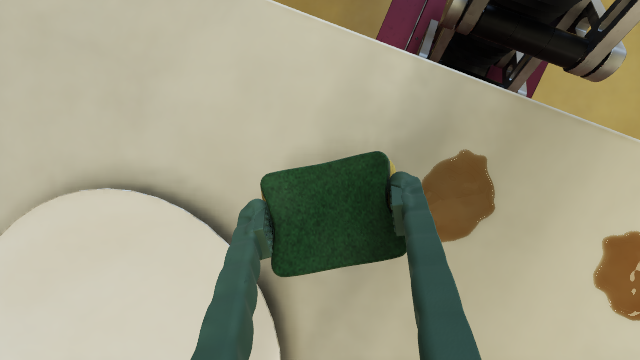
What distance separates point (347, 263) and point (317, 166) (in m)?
0.063

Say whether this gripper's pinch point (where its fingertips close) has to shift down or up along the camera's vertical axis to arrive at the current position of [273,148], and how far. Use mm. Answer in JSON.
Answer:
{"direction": "up", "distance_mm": 44}

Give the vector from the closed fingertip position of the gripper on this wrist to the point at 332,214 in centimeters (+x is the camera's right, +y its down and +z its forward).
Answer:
(0.2, 0.6, -0.4)

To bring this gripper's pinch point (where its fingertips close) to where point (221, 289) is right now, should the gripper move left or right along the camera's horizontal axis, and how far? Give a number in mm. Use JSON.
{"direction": "left", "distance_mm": 42}

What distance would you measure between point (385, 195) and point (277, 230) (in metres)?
0.067

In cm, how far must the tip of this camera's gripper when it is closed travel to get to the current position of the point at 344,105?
10.3

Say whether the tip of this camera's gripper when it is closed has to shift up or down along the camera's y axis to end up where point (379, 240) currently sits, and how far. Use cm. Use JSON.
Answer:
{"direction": "down", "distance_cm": 2.0}

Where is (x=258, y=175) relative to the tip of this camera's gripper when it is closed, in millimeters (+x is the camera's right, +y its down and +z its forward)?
(-62, -19, 72)

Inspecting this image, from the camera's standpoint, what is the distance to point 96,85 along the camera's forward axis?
0.259 meters

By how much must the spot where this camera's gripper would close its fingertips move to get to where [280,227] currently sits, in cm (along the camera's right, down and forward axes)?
(-3.0, 1.3, -0.9)

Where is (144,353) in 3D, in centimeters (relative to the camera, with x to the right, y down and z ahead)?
(-16.4, 16.3, 25.4)

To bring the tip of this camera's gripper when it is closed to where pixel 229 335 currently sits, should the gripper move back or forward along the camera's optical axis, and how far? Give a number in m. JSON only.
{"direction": "back", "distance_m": 0.095}

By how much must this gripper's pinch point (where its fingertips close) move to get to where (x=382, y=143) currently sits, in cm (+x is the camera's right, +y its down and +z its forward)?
(4.8, -4.7, 6.0)

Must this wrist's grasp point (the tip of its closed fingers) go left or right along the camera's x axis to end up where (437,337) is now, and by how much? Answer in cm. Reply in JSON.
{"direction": "right", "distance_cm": 2.1}

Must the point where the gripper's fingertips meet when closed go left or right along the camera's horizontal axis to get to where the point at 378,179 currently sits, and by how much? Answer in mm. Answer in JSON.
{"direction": "right", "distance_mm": 29}

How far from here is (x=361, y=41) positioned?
232 mm

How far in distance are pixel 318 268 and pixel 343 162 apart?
0.067m

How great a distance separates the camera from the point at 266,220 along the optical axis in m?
0.157

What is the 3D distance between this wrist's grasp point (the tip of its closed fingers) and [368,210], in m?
0.025

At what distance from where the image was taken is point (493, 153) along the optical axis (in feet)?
0.734
